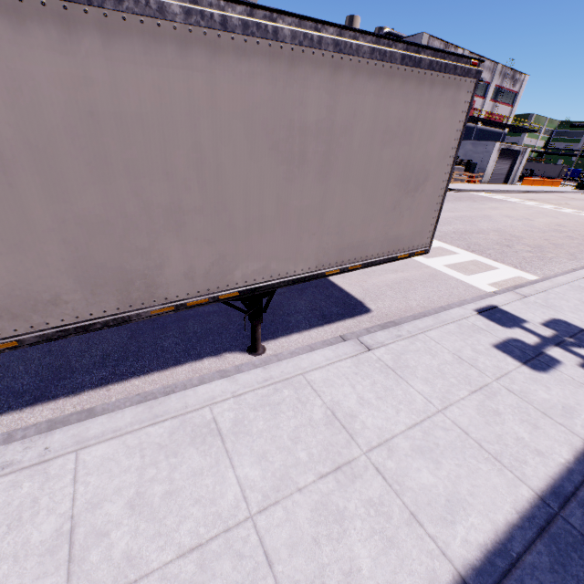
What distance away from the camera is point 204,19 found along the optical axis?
2.39m

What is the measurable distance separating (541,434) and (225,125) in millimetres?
4906

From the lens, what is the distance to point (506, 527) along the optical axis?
2531mm

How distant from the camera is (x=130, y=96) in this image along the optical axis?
239cm

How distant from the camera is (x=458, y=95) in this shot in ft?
13.5

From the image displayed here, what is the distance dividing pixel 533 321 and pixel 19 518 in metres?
7.98

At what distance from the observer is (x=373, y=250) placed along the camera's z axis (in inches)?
184

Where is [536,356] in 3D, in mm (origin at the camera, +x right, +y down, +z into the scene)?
(4052, 1068, 4848)

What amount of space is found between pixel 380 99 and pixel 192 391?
165 inches

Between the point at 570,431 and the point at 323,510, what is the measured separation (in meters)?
3.27

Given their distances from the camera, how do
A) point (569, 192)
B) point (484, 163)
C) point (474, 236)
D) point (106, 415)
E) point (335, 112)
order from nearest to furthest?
point (106, 415)
point (335, 112)
point (474, 236)
point (484, 163)
point (569, 192)

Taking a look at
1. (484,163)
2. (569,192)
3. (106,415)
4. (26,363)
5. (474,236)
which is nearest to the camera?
(106,415)

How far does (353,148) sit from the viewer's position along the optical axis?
3.65m

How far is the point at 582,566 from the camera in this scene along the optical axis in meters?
2.34

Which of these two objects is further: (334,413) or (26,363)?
(26,363)

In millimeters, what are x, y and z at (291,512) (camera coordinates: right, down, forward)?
(-4, 1872, 2480)

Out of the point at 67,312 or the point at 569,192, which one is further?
the point at 569,192

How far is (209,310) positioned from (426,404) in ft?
13.0

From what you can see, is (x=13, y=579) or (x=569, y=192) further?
(x=569, y=192)

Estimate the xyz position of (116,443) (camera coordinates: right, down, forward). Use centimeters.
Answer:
(-172, 149, 286)

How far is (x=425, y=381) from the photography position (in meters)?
4.05

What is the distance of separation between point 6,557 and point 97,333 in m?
3.12

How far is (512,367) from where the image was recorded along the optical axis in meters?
4.53
